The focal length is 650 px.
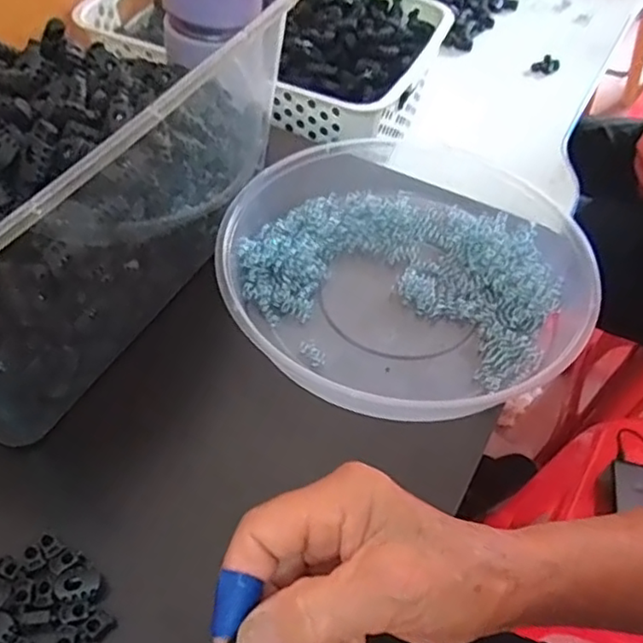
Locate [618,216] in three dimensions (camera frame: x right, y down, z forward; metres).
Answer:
(0.354, -0.119, 0.798)

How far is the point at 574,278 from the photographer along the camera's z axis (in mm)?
435

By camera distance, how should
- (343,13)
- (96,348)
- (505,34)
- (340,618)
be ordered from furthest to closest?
(505,34) → (343,13) → (96,348) → (340,618)

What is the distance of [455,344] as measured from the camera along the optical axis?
42.0 centimetres

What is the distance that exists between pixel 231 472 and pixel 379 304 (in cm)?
14.9

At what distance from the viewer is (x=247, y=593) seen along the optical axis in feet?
0.735

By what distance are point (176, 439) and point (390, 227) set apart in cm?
21.3

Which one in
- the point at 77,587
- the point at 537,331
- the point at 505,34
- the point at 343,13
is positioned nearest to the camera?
the point at 77,587

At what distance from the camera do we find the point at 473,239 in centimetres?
46.8

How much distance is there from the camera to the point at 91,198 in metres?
0.319

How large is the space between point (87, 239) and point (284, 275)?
0.483 ft

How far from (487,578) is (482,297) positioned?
247mm

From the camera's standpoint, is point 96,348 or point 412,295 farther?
point 412,295

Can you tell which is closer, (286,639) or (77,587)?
(286,639)

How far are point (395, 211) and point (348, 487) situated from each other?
0.294 metres

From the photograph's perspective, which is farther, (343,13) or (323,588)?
(343,13)

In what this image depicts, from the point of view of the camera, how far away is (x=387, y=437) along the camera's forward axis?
0.395 m

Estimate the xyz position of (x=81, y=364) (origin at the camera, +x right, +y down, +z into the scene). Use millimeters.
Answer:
(-133, 26, 361)

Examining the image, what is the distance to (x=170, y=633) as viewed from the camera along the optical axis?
0.973 feet

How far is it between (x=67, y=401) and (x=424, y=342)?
0.220 m

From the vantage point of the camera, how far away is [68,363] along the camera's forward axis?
35.2cm

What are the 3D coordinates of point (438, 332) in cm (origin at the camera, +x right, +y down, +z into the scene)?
(7.7, 1.0, 42.9)

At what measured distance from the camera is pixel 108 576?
315 millimetres
